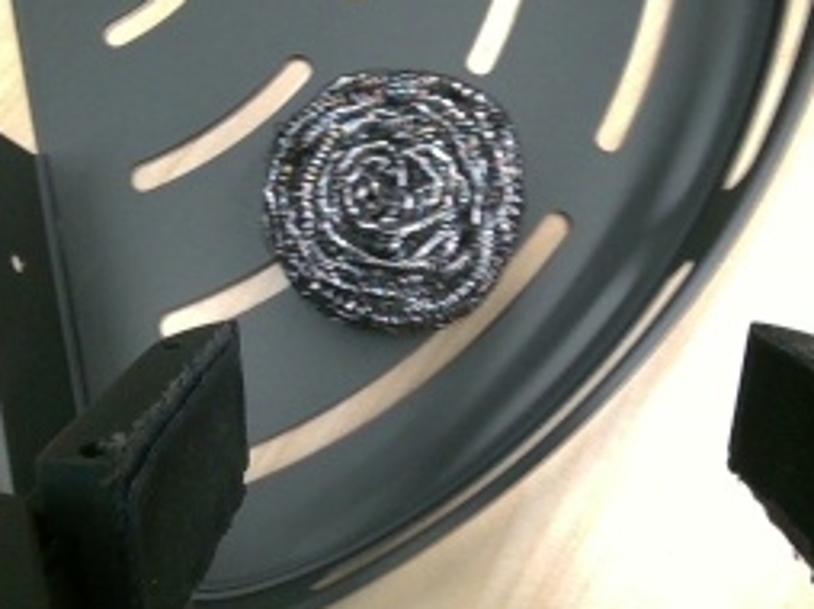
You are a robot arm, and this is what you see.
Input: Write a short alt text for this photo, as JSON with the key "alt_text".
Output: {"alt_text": "Shiny metal scouring pad on a dark slotted tray, seen between black gripper jaws"}
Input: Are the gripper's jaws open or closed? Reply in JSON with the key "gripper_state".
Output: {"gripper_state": "open"}
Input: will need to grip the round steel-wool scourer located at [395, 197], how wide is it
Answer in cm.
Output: about 5.5 centimetres
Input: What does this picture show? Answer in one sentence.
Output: A round, coiled metal scourer sits on a dark grey slotted tray with a curved edge, on a pale wooden surface, with two black gripper jaws in the foreground.
